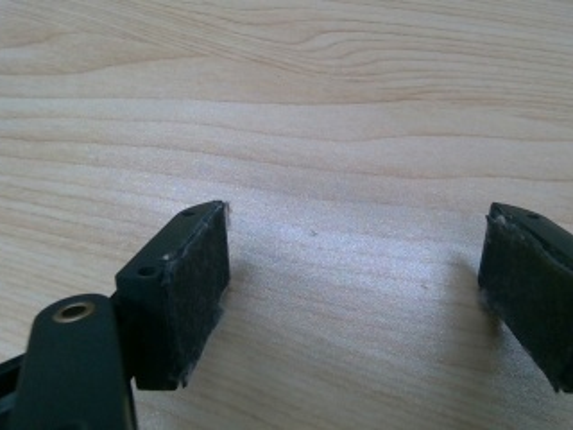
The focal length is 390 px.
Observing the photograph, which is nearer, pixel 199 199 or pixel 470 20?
pixel 199 199

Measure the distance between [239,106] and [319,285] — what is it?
0.227 feet

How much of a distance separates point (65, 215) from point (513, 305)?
0.395ft

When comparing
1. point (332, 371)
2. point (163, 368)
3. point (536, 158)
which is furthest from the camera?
point (536, 158)

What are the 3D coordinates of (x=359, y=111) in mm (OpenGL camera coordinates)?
(25, 35, -130)

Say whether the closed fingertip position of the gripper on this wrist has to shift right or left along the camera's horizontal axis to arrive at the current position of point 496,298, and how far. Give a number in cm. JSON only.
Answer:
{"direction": "right", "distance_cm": 3.0}

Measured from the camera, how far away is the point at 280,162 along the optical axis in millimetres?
123

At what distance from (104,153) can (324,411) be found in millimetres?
102

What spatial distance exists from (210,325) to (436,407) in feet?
0.179

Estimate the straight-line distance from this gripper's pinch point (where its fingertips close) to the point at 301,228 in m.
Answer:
0.015

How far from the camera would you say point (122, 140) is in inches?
5.19

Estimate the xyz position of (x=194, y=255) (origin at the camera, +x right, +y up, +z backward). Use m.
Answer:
(-0.017, -0.007, -0.074)

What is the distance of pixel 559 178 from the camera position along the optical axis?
112mm

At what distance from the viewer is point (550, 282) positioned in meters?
0.064

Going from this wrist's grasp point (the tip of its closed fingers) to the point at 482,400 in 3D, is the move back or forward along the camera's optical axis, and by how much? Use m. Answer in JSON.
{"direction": "back", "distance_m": 0.025}

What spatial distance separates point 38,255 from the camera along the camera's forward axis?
11.4 centimetres

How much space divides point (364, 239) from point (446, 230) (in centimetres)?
2.4

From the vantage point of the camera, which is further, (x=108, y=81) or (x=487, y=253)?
(x=108, y=81)

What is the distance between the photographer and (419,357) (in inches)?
3.62

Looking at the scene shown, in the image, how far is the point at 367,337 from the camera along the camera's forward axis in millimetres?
95

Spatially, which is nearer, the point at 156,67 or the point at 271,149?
the point at 271,149

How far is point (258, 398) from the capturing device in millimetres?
91

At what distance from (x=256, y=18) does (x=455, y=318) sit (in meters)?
0.134

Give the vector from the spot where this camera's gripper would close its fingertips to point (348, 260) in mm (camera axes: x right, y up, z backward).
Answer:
(-3, -6, 6)

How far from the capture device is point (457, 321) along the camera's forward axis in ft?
0.312

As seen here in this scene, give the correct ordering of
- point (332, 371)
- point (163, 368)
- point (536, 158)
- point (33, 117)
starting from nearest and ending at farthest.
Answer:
point (163, 368)
point (332, 371)
point (536, 158)
point (33, 117)

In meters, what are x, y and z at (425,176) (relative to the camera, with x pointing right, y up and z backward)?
(0.043, 0.012, -0.116)
